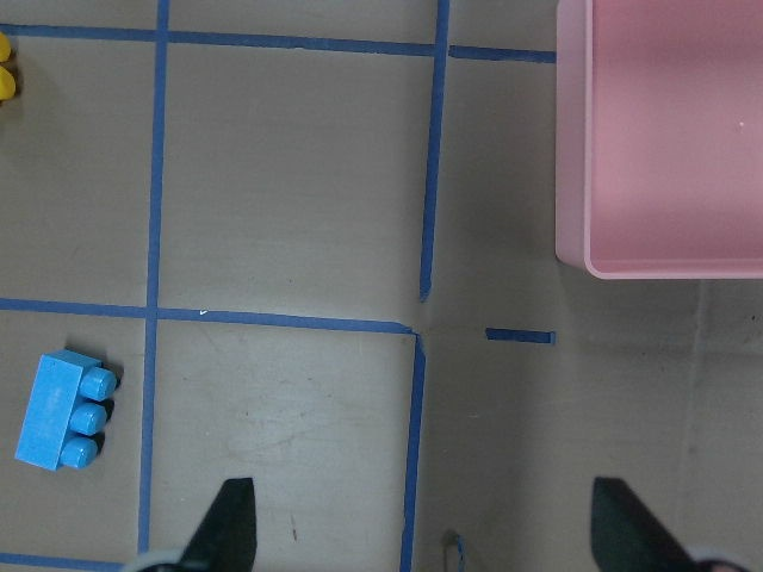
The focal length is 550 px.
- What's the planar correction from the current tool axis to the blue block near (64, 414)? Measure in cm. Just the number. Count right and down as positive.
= [-28.5, 8.3]
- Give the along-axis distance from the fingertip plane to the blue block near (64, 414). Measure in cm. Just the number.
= 29.7
